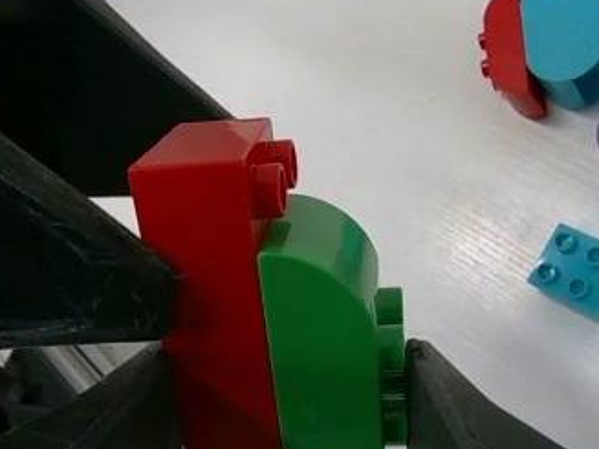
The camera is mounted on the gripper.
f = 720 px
> Find the distance between the bench @ x=361, y=11 and the camera.
The bench @ x=361, y=11 sits about 18.0in away.
> what depth is the spot at x=169, y=327 at
Around 4.9in.
> Estimate depth: the spot at x=559, y=165.
Around 13.9in.
